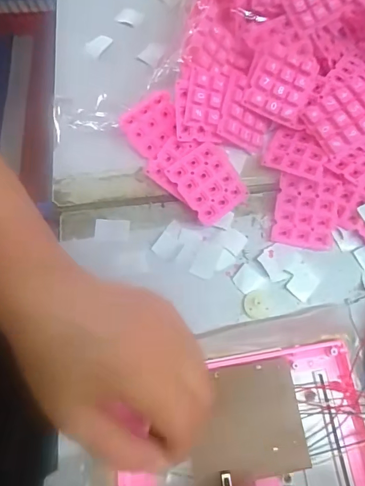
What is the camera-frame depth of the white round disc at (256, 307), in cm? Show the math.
Edge pixels: (256, 290), (256, 320)
Real span across the view ≈ 2.4 cm
Span in the image = 320 − 290 = 30 px
Focal length ≈ 390 px
Distance from the camera = focal length × real span ÷ span in the image = 390 × 2.4 ÷ 30 = 31.2 cm
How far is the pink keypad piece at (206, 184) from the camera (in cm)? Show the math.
Edge pixels: (186, 150), (229, 213)
Real span across the view ≈ 6.4 cm
Span in the image = √((229 − 186)² + (213 − 150)²) = 76 px
Distance from the camera = focal length × real span ÷ span in the image = 390 × 6.4 ÷ 76 = 32.8 cm
